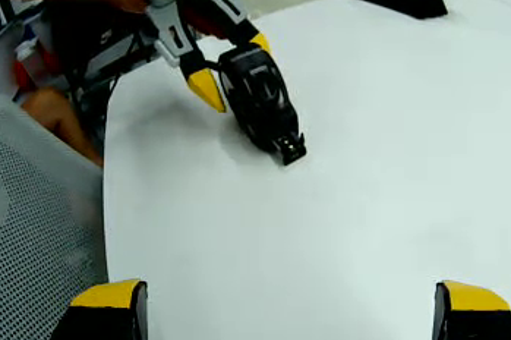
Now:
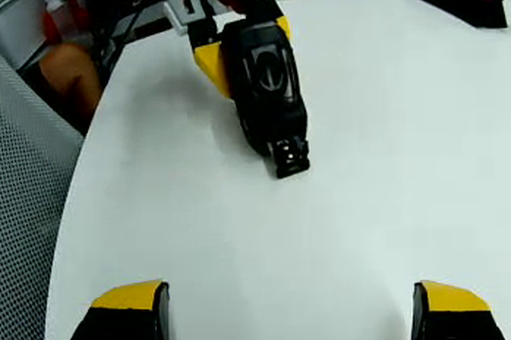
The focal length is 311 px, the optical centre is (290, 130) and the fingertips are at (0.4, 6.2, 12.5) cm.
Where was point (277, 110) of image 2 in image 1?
[274, 114]
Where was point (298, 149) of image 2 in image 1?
[296, 140]
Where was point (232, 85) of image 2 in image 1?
[232, 101]
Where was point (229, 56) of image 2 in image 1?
[230, 79]
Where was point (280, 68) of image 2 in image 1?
[274, 82]
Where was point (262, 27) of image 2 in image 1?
[254, 52]
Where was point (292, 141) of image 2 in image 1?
[289, 136]
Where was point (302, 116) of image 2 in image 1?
[294, 116]
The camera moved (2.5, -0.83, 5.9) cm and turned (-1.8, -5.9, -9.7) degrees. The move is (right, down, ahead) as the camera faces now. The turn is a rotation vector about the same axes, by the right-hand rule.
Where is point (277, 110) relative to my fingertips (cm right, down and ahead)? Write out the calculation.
Same point in image 1: (274, 114)
Lens distortion: small
Corrected for the turn = (274, 114) rotated by (1.8, 5.9, 9.7) degrees = (310, 104)
Disparity in x = 310 - 277 = 33 px
Pixels from centre = 310 - 290 = 20 px
Depth = (focal length × move right - pixels from centre × move ahead) / disparity = (311 × 2.5 - 20 × 5.9) / 33 = (777.5 - 118) / 33 = 659.5 / 33 = 20.0 cm
Right of the camera = (x - centre x) × depth / focal length = (277 - 290) × 20.0 / 311 = -0.8 cm
Down from the camera = (y - centre y) × depth / focal length = (110 - 130) × 20.0 / 311 = -1.3 cm
From the fingertips = (right, down, depth) - fingertips = (-0.8, -1.3, 20.0) - (0.4, 6.2, 12.5) = (-1.2, -7.5, 7.5) cm
Between the fingers? no
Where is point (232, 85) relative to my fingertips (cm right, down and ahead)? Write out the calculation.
Same point in image 1: (232, 101)
Lens distortion: small
Corrected for the turn = (232, 101) rotated by (1.8, 5.9, 9.7) degrees = (271, 85)
Disparity in x = 271 - 232 = 39 px
Pixels from centre = 271 - 290 = -19 px
Depth = (focal length × move right - pixels from centre × move ahead) / disparity = (311 × 2.5 - (-19) × 5.9) / 39 = (777.5 - (-112.1)) / 39 = 889.6 / 39 = 22.8 cm
Right of the camera = (x - centre x) × depth / focal length = (232 - 290) × 22.8 / 311 = -4.3 cm
Down from the camera = (y - centre y) × depth / focal length = (85 - 130) × 22.8 / 311 = -3.3 cm
From the fingertips = (right, down, depth) - fingertips = (-4.3, -3.3, 22.8) - (0.4, 6.2, 12.5) = (-4.7, -9.5, 10.3) cm
Between the fingers? no
